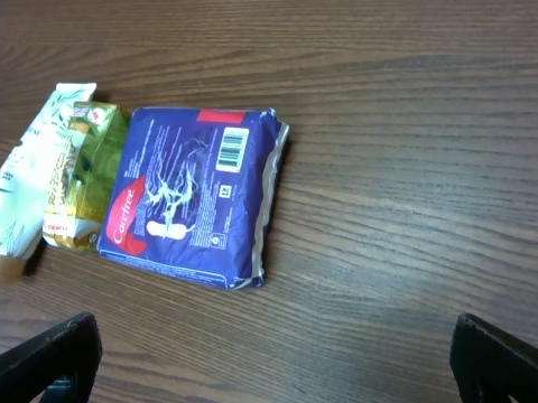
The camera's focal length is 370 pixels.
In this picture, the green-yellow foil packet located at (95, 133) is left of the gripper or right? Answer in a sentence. Relative to the end effector, the green-yellow foil packet located at (95, 133) falls on the left.
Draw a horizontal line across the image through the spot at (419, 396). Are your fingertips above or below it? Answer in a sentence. In the image, the fingertips are above the spot at (419, 396).
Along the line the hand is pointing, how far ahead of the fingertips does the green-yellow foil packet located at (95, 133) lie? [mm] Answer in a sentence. Along the gripper's pointing direction, the green-yellow foil packet located at (95, 133) lies ahead of the fingertips by 238 millimetres.
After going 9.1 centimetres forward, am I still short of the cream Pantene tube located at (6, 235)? yes
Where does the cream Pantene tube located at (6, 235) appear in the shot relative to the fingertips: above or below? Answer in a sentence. The cream Pantene tube located at (6, 235) appears above the fingertips in the shot.
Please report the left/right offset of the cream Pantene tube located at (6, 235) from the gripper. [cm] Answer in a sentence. The lateral move that lines the hand up with the cream Pantene tube located at (6, 235) is 23.3 centimetres left.
